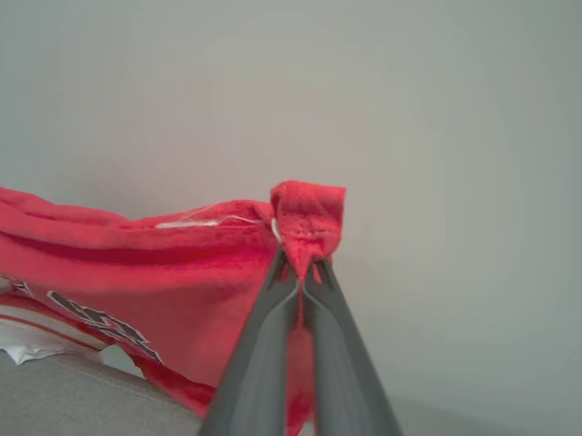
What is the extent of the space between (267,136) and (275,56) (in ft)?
0.213

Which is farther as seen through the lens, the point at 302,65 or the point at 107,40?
the point at 107,40

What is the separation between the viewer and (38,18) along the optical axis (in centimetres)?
26.5

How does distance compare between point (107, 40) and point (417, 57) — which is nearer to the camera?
point (417, 57)

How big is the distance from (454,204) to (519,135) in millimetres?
68

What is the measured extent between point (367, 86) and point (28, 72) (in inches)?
13.98

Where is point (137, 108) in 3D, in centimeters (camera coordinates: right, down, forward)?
(-15.4, -11.1, 29.5)

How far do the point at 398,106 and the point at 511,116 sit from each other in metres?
0.079

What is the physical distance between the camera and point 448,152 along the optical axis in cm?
23.1

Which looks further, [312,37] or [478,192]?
[478,192]

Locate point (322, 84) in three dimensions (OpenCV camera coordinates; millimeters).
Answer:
(24, -104, 231)

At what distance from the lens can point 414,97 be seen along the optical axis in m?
0.218

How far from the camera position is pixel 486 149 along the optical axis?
22.3cm

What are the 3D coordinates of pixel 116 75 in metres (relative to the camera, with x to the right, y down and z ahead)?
(-0.166, -0.136, 0.277)

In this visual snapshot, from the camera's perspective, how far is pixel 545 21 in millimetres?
178

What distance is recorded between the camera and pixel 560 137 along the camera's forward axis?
0.206 metres

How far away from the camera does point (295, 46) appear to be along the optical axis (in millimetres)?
222

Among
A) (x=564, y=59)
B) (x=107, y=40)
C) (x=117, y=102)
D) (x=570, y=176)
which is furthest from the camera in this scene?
(x=117, y=102)

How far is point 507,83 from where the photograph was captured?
0.654 feet

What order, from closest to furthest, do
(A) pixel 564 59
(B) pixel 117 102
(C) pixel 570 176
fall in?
(A) pixel 564 59 < (C) pixel 570 176 < (B) pixel 117 102

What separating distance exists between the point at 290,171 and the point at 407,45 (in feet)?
0.434

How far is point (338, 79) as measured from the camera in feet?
0.741

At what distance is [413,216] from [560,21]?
0.164m
